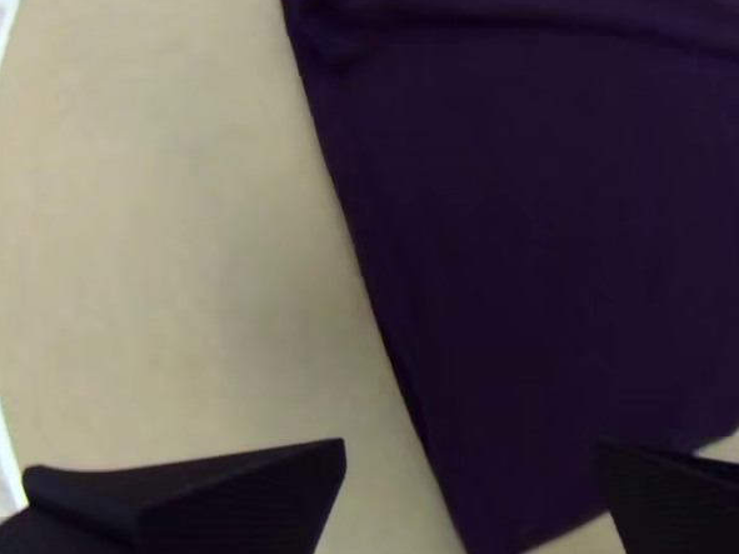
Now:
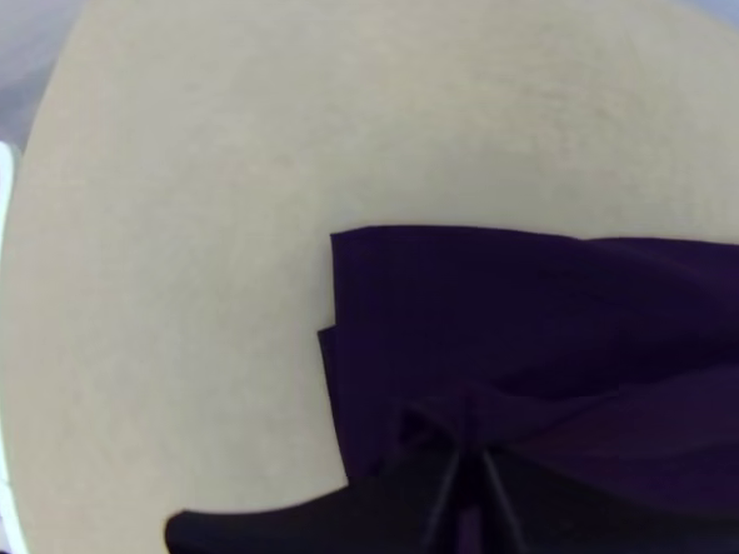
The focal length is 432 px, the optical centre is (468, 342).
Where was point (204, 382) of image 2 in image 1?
[178, 32]
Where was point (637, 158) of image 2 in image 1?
out of view
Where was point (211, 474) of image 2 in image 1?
[172, 94]
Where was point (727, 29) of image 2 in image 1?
out of view
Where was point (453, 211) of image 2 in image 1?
out of view
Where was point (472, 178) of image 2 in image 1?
out of view
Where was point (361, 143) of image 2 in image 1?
out of view
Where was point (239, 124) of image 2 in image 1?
out of view
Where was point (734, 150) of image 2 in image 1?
out of view
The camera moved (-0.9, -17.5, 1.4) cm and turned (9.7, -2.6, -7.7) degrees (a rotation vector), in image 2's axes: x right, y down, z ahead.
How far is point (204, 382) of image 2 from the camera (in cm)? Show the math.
Match in image 1: (178, 32)
Lens distortion: too large to triangulate
Depth by eye ≈ 16.5 cm
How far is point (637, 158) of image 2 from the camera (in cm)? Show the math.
Match in image 1: out of view, so can't triangulate
Depth by eye ≈ 22.2 cm
